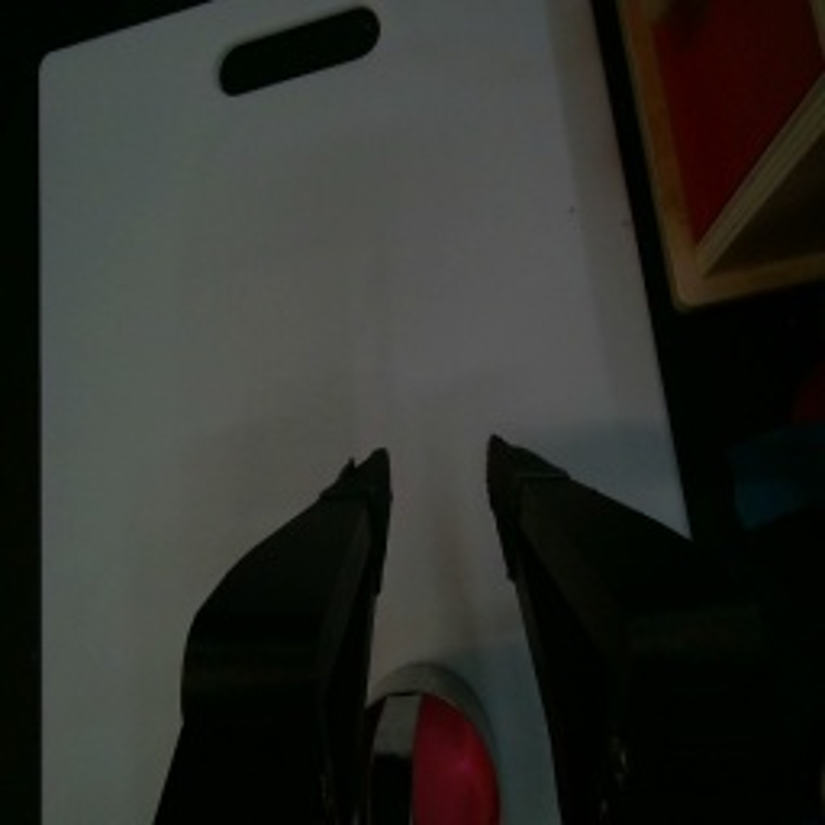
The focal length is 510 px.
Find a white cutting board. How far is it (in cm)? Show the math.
Pixel: (420, 246)
Endpoints: (46, 412), (662, 412)
Size in the image = 662 − 46 = 616 px
Physical size ≈ 26.2 cm
Distance from the camera = focal length × physical size ÷ size in the image = 510 × 26.2 ÷ 616 = 21.7 cm
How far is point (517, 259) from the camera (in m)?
0.207
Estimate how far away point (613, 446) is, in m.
0.193
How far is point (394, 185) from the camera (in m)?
0.218
